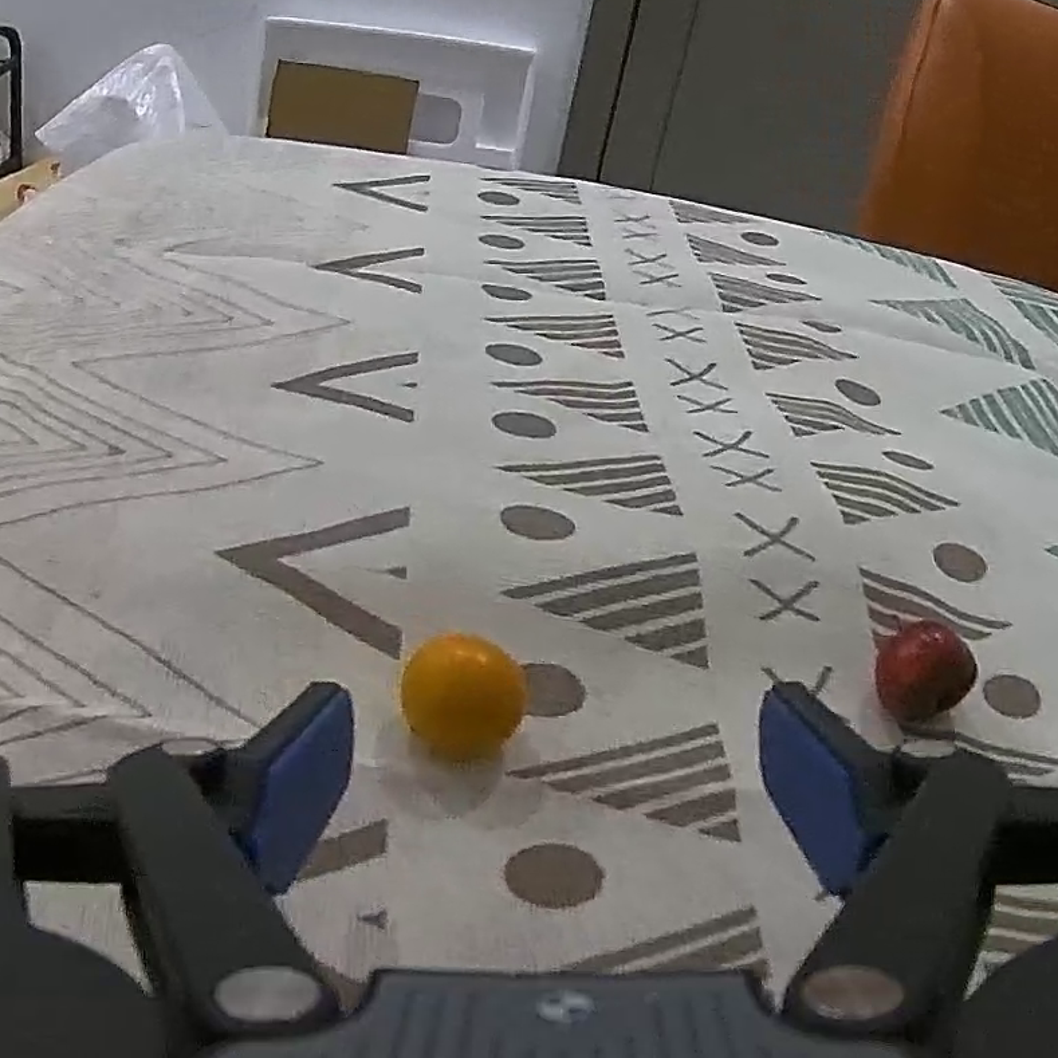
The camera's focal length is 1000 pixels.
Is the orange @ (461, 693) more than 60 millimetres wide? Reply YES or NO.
NO
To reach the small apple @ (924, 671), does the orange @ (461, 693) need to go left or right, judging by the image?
right
